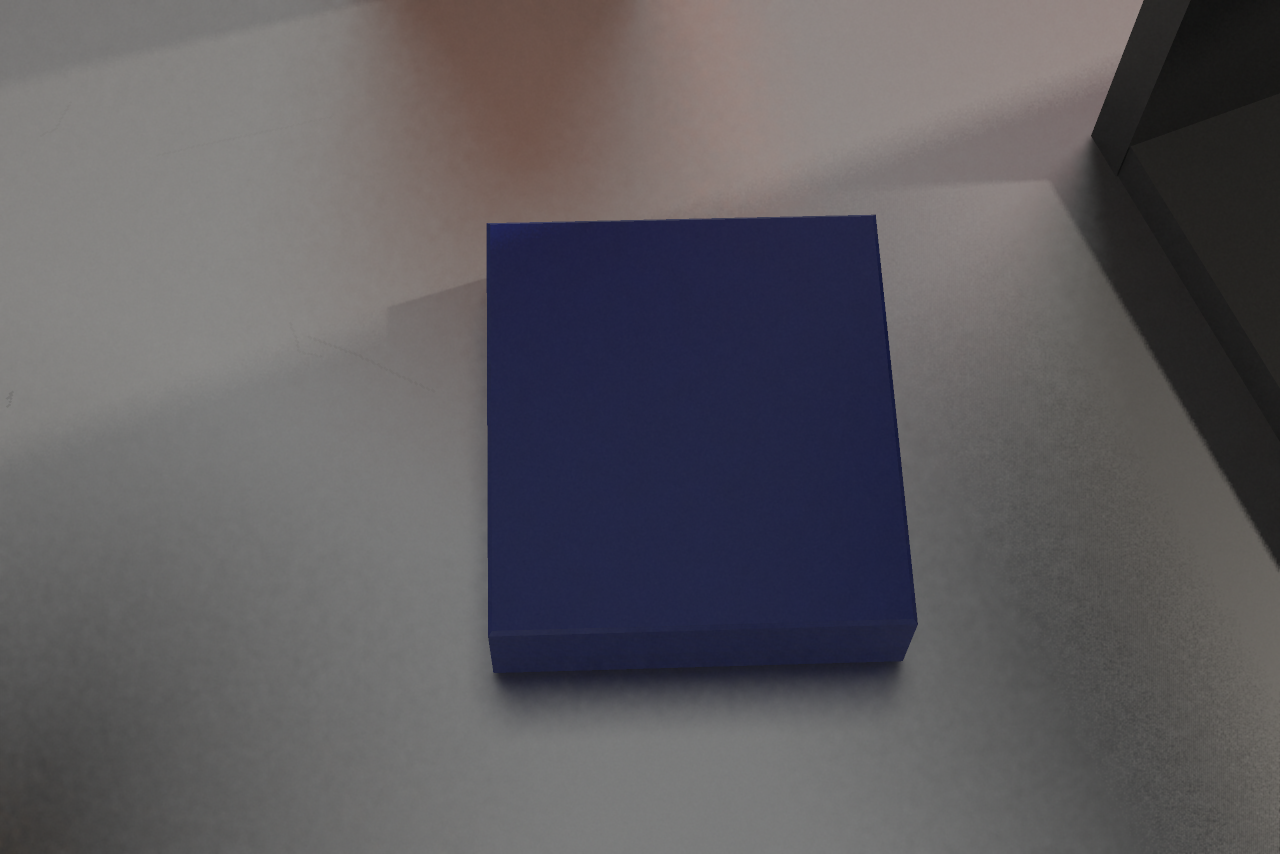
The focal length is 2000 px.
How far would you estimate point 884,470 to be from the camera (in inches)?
14.93

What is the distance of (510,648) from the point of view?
0.370 metres

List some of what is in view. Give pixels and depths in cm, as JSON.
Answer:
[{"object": "box", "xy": [692, 446], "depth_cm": 38.1}]

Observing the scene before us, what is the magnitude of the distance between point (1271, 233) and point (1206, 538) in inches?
2.66

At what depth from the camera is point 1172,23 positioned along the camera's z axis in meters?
0.390

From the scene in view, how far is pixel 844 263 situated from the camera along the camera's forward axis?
0.399 m

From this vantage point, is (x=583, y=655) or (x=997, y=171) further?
(x=997, y=171)

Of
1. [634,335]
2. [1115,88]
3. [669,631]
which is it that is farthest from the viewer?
[1115,88]

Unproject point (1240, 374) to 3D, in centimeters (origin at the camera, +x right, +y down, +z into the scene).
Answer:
(12.4, -1.1, 41.4)

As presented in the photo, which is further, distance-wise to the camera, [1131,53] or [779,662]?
[1131,53]

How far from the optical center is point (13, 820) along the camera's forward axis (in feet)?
1.212

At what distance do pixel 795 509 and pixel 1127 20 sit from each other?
15.6 centimetres

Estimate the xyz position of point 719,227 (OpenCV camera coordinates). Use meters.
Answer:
(0.016, -0.040, 0.402)

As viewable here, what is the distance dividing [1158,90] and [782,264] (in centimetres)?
8.6

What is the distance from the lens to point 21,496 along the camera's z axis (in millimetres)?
398

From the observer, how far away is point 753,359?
38.9 centimetres

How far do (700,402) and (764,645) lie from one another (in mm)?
48

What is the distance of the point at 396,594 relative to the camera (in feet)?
1.280
